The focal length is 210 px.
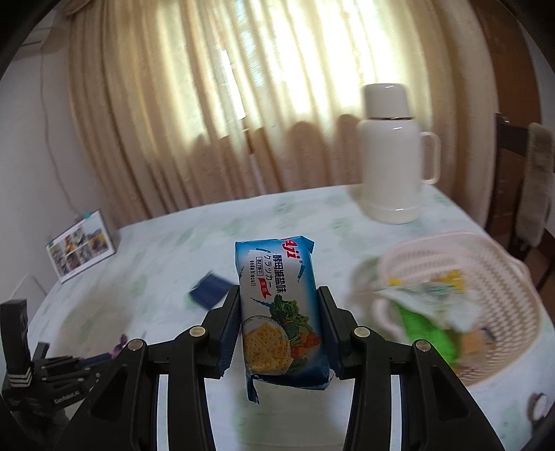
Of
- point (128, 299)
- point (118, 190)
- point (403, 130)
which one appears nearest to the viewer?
point (403, 130)

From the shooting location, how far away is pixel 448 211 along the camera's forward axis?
334 mm

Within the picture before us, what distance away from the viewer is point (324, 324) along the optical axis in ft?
0.293

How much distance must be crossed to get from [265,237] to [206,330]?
32.6cm

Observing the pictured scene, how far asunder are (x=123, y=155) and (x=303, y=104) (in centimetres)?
95.6

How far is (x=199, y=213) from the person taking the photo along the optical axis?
0.514 m

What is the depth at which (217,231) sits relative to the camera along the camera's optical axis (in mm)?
462

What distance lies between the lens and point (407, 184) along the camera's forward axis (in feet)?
1.009

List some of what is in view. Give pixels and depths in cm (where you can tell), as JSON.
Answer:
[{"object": "dark chair", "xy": [512, 137]}, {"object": "blue cracker packet", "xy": [279, 305], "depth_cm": 9.7}, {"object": "cream plastic basket", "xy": [500, 278]}]

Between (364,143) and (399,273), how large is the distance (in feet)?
0.765

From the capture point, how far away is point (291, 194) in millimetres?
485

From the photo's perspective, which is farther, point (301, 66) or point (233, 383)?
point (301, 66)

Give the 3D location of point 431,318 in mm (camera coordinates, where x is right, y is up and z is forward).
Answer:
(107, -59, 112)

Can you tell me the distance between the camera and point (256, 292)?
0.336 ft

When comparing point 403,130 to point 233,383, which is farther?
point 403,130

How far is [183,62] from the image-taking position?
646 millimetres

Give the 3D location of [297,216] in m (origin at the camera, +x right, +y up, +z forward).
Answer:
(0.039, 0.036, 0.439)

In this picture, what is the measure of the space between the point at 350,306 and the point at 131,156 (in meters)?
1.169
